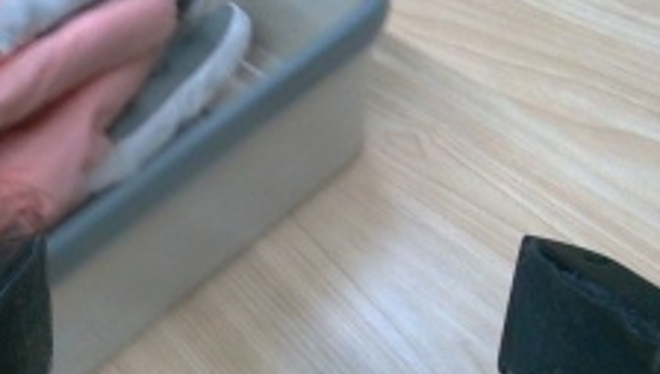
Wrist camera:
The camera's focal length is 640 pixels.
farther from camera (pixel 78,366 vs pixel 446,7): Pixel 446,7.
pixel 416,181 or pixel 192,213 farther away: Pixel 416,181.
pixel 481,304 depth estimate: 0.251 meters.
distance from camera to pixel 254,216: 0.253 meters.
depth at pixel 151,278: 0.222 meters.
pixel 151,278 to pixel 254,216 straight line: 0.050 meters.
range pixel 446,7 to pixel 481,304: 0.168 meters.
